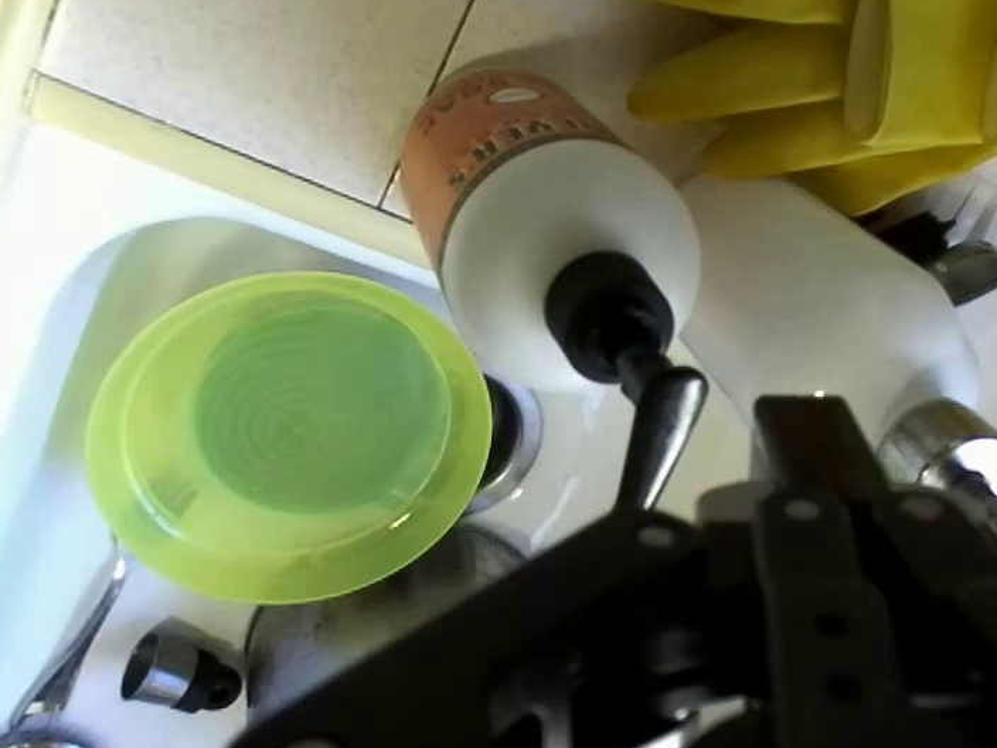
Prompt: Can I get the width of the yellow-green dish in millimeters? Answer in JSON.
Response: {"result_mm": 186}

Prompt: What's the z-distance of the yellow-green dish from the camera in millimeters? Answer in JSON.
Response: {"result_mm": 517}

